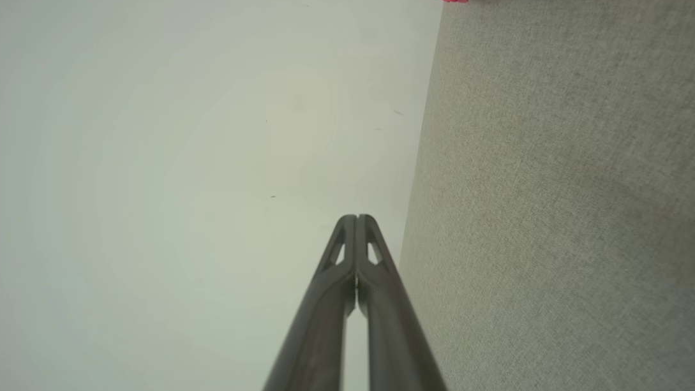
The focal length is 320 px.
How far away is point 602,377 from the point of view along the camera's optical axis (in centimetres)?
13.2

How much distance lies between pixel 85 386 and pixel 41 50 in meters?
0.761

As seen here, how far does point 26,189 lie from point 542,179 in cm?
74.9

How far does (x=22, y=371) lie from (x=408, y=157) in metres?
1.000

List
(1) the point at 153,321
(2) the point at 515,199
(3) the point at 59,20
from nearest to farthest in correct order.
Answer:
1. (2) the point at 515,199
2. (3) the point at 59,20
3. (1) the point at 153,321

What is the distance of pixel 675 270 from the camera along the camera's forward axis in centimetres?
10.2

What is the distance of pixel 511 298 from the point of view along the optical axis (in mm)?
196

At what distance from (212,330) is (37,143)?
1.567 feet

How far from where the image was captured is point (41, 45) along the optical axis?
441 mm

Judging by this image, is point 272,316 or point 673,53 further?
point 272,316

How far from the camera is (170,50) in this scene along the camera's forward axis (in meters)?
0.460

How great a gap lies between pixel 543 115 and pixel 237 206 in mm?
526

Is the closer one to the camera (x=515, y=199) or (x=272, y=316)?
(x=515, y=199)

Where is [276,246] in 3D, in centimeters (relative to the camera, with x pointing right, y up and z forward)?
(-14.1, -10.1, 63.4)

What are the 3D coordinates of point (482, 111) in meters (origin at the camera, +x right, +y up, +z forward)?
(0.105, 0.065, 0.237)

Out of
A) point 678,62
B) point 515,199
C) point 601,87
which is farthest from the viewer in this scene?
point 515,199

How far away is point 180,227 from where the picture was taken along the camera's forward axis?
592 mm

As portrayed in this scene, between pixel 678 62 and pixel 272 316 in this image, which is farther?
pixel 272 316

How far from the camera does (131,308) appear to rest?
26.32 inches

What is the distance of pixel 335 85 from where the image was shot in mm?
508

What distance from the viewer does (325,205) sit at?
603 millimetres

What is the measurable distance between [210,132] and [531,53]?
1.568 feet

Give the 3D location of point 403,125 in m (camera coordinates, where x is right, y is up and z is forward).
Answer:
(0.097, 0.122, 0.542)
